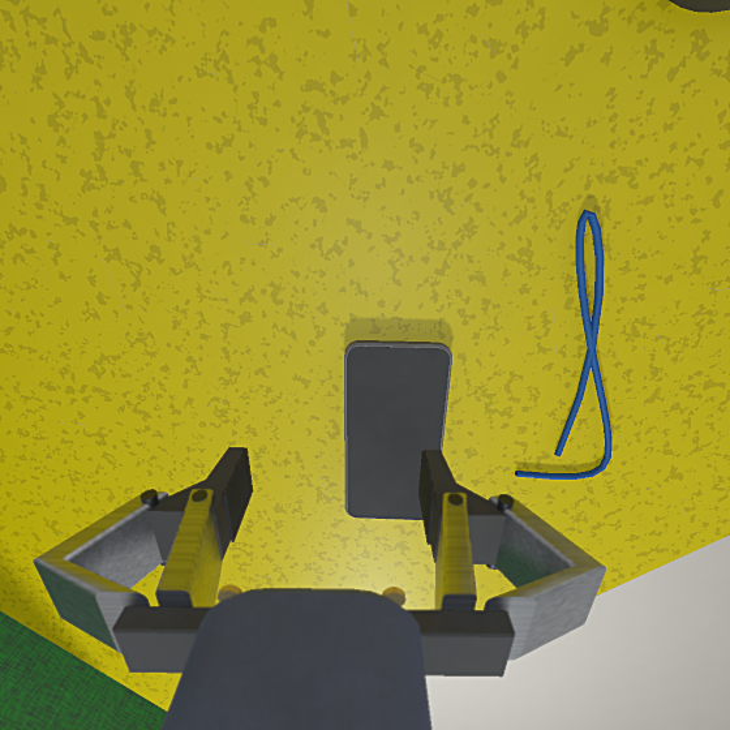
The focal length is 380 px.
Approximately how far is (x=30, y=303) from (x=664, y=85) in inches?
15.25

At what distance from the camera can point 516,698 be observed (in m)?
1.51

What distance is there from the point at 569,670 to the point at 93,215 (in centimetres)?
196.0

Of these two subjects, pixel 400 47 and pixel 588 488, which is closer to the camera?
pixel 400 47

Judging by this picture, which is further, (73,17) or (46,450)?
(46,450)

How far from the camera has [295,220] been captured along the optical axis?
226 mm

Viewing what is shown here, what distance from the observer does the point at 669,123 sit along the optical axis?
0.20 meters

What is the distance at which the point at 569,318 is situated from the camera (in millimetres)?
243

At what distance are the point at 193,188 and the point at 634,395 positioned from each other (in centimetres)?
31.0

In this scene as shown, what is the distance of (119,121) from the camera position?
20.9 centimetres

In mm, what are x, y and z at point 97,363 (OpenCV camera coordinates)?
(-185, -1, 265)

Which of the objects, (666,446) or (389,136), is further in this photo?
(666,446)

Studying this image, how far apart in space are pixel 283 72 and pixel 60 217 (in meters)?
0.16

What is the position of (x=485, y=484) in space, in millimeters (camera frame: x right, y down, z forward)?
(92, 91, 294)

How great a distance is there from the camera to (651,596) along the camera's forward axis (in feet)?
4.20

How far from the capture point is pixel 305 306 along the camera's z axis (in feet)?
0.81

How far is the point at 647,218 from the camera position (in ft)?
0.72
